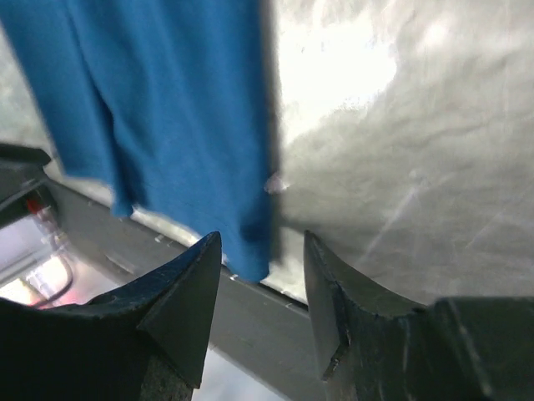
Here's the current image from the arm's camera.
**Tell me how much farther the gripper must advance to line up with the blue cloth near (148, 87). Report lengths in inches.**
2.5 in

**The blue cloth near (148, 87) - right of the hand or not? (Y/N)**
N

